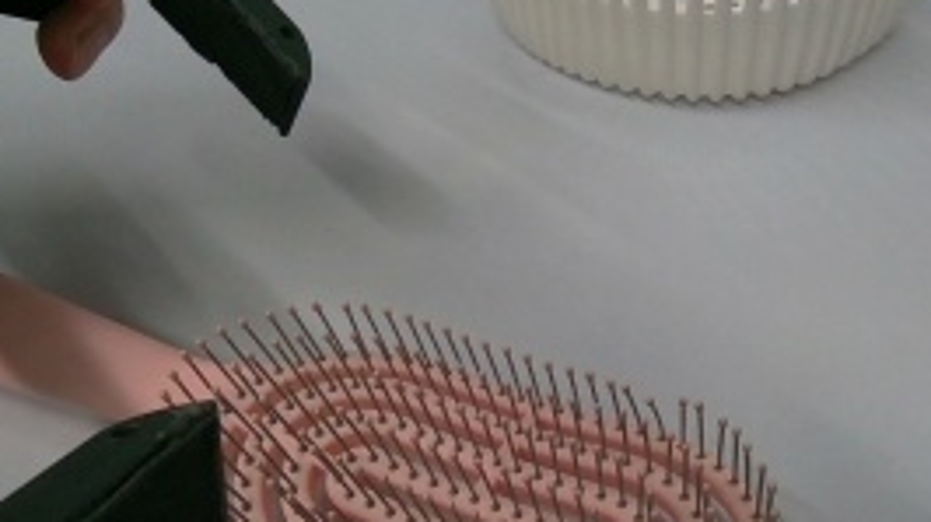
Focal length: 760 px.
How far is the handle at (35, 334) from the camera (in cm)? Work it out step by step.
Real size: about 2.5 cm
Edge pixels: (13, 390), (51, 295)
Size in the image = sqrt((51 - 13)^2 + (390 - 295)^2) = 102 px
Distance from the camera = focal length * real size / size in the image = 760 * 2.5 / 102 = 18.6 cm
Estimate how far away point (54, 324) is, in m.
0.185
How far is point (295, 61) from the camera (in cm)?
16.2
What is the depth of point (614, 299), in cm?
19.4
